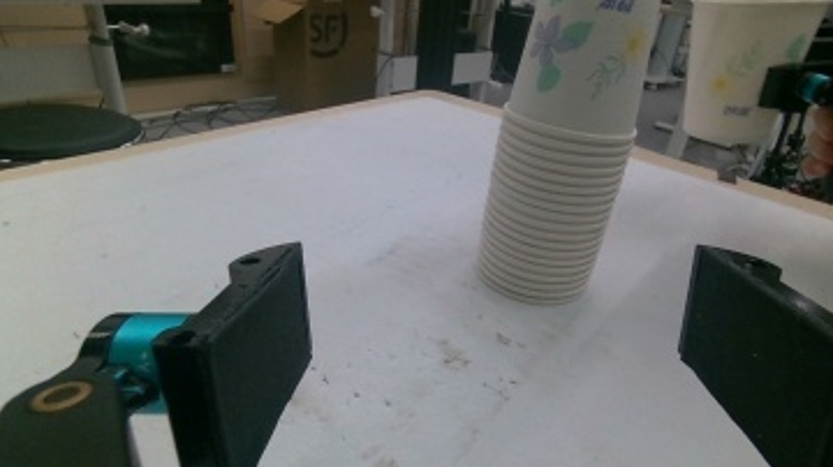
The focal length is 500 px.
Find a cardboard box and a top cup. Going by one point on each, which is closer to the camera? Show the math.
Cardboard box: at (327, 28), depth ≈ 237.6 cm
Top cup: at (579, 82), depth ≈ 23.3 cm
Comparison: 23.3 < 237.6
Closer: top cup
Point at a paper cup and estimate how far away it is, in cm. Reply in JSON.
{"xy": [755, 26], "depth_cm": 28.3}
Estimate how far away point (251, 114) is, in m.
2.463
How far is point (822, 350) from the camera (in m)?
0.071
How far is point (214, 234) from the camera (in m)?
0.314
